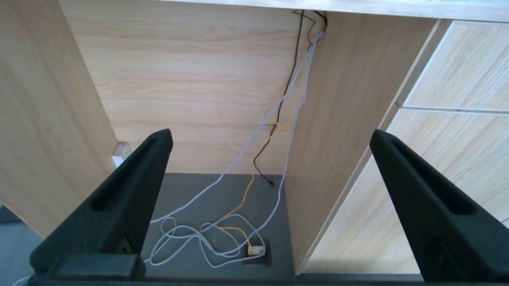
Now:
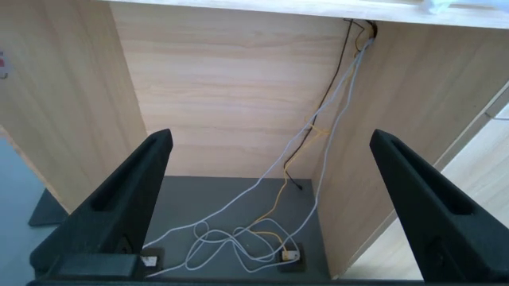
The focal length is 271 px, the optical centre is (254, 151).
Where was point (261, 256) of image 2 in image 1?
[226, 251]
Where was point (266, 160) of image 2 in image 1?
[235, 156]
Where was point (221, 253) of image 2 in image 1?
[186, 249]
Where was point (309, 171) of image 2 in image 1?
[280, 167]
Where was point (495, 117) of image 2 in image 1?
[402, 106]
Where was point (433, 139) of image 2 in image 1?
[362, 130]
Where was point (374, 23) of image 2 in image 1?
[325, 15]
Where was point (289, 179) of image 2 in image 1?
[260, 174]
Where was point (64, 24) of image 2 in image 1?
out of view
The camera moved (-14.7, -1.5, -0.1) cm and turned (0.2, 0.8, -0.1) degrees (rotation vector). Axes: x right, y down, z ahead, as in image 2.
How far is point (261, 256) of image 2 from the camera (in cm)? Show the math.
Match in image 1: (226, 251)
Lens distortion: small
Corrected for the turn = (226, 251) rotated by (-0.2, -0.8, 0.1) degrees = (222, 252)
Parallax in x = 222 − 261 = -39 px
Pixels from centre = 222 − 254 = -32 px
Depth = (focal length × move right − pixels from centre × move ahead) ÷ parallax = (271 × (-14.7) − (-32) × (-0.1)) ÷ (-39) = (-3983.7 − 3.2) ÷ (-39) = -3986.9 ÷ (-39) = 102.2 cm
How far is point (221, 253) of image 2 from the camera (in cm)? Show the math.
Match in image 1: (186, 249)
Lens distortion: small
Corrected for the turn = (186, 249) rotated by (-0.2, -0.8, 0.1) degrees = (182, 250)
Parallax in x = 182 − 221 = -39 px
Pixels from centre = 182 − 254 = -72 px
Depth = (focal length × move right − pixels from centre × move ahead) ÷ parallax = (271 × (-14.7) − (-72) × (-0.1)) ÷ (-39) = (-3983.7 − 7.2) ÷ (-39) = -3990.9 ÷ (-39) = 102.3 cm
